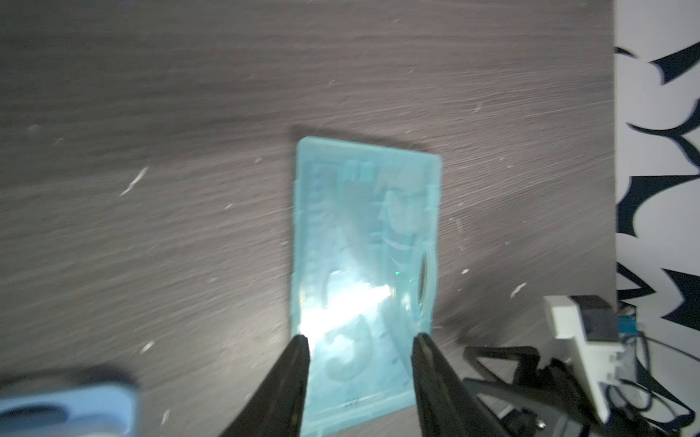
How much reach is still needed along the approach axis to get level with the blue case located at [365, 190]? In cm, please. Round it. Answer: approximately 17cm
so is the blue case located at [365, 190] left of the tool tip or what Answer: no
